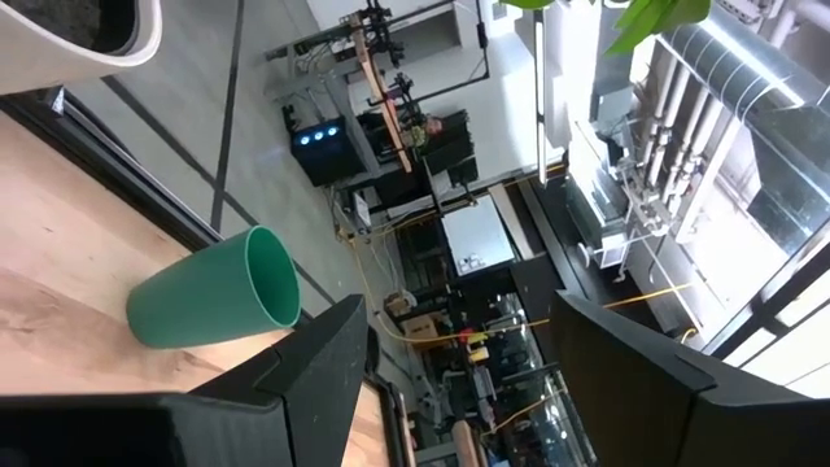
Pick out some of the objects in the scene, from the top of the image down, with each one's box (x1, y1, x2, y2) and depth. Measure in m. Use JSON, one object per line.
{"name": "white plant pot", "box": [0, 0, 162, 95], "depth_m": 0.133}
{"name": "metal duct", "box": [659, 5, 830, 250], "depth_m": 2.172}
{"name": "wooden desk", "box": [349, 13, 412, 173], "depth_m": 3.302}
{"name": "wooden desk", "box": [0, 113, 388, 467], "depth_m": 0.268}
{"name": "black monitor", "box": [447, 156, 479, 187], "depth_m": 4.696}
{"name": "whiteboard", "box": [442, 195, 515, 275], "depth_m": 4.852}
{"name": "green cup", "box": [127, 226, 300, 348], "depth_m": 0.277}
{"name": "cardboard box", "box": [402, 314, 449, 350], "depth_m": 4.844}

